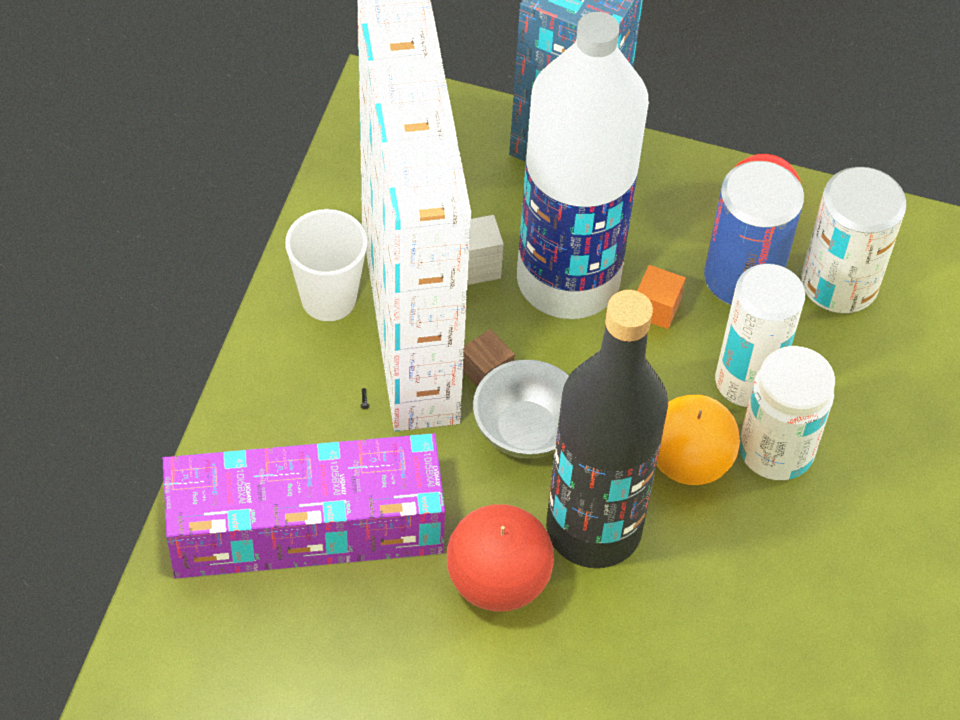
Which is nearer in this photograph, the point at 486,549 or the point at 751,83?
the point at 486,549

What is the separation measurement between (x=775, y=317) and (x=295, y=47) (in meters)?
1.590

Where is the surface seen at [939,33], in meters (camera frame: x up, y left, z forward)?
(0.479, -0.675, 3.142)

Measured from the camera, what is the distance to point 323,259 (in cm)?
177.7

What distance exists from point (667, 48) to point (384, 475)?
1.623 metres

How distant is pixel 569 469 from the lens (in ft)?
5.106

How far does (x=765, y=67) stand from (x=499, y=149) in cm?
130.0

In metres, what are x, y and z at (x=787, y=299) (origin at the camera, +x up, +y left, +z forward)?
(0.046, -0.235, 1.638)

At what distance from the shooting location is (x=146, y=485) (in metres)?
2.684

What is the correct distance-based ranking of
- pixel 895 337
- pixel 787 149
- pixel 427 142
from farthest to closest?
pixel 787 149, pixel 895 337, pixel 427 142

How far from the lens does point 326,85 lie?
3048mm

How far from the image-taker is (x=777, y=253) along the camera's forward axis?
1.733 m

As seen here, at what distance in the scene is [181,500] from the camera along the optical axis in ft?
5.247

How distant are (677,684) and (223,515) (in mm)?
363

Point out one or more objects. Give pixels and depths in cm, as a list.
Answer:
- bottle (580,173): 162.0 cm
- can (752,224): 169.6 cm

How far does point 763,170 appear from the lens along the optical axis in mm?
1721

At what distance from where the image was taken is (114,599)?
1.629 m

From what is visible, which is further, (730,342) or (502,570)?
(730,342)
